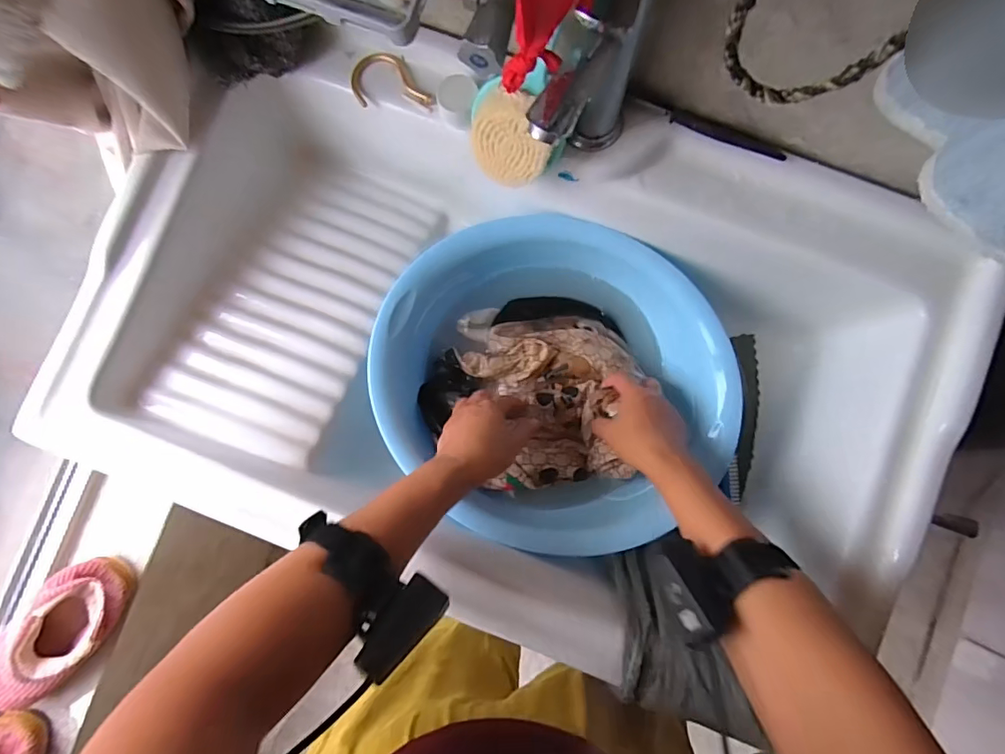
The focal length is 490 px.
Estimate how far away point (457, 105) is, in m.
0.46
